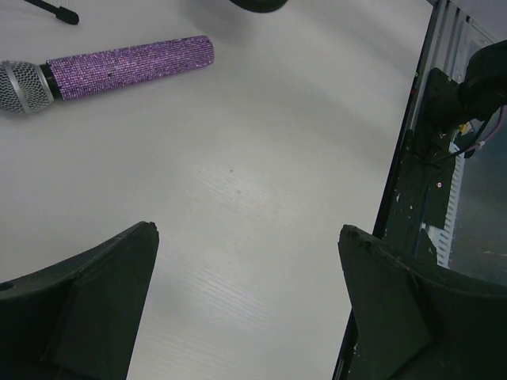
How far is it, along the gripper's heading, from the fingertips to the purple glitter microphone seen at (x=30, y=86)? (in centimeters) 18.2 centimeters along the approach axis.
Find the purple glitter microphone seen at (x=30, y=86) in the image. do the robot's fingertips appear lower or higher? The robot's fingertips are lower in the image.
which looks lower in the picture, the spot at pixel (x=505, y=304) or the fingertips The spot at pixel (x=505, y=304) is lower in the picture.
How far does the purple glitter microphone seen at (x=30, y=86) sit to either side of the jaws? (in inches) 8.1 inches left or so.
